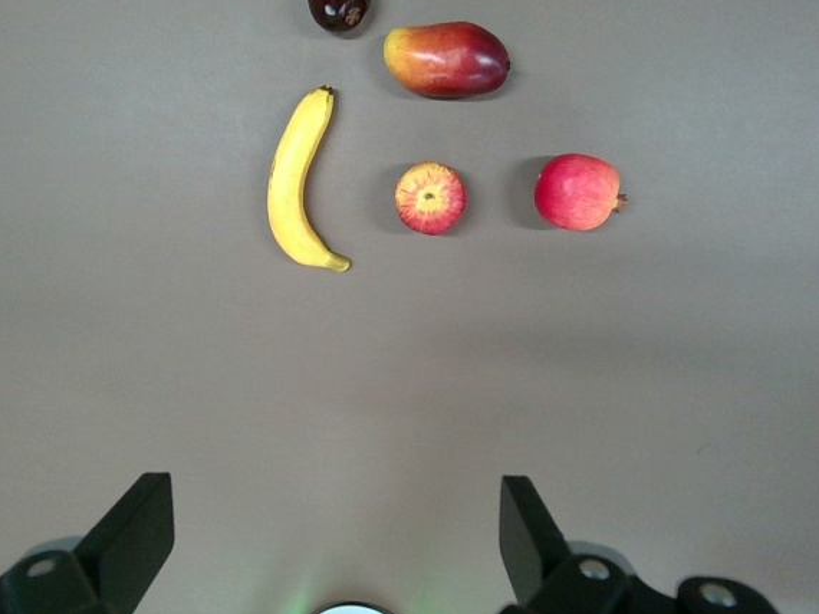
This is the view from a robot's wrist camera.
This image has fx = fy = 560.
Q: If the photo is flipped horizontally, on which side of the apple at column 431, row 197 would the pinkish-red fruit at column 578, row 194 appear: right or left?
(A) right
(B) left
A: (B) left
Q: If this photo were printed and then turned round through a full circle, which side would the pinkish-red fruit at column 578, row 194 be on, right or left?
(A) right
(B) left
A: (A) right
